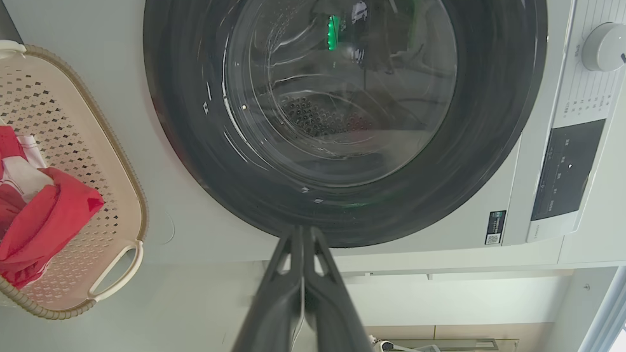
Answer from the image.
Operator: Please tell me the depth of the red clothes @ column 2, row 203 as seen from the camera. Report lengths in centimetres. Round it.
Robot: approximately 30 cm
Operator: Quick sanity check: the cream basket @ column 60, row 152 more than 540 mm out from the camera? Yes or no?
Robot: no
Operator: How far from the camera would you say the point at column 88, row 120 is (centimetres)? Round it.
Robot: approximately 39 cm
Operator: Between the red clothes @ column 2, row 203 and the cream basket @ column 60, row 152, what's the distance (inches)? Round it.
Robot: approximately 5 in
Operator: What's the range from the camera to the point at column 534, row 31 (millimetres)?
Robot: approximately 322 mm
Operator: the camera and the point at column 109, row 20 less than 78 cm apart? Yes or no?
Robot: yes
